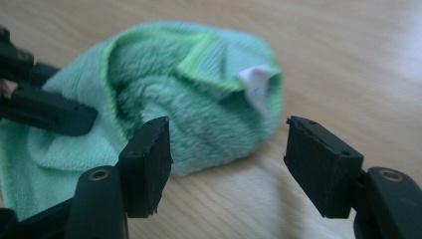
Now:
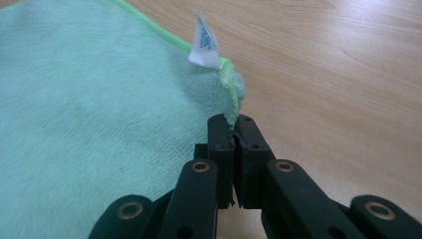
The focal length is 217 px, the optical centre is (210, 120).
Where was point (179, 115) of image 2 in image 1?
hidden
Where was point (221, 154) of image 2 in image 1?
on the gripper
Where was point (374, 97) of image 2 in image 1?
out of view
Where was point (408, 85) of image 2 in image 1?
out of view
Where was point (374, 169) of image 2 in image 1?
out of view
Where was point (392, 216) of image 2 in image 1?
on the gripper
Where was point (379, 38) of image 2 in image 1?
out of view
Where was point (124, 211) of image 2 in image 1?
on the gripper
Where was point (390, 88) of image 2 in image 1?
out of view
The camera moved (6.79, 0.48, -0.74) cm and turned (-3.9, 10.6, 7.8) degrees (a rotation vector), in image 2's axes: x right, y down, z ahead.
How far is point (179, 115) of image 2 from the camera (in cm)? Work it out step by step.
Same point in image 1: hidden, so can't triangulate
Depth ≈ 12.5 cm
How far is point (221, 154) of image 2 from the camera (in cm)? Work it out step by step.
Same point in image 1: it moves with the camera, so can't triangulate
Depth ≈ 7.8 cm
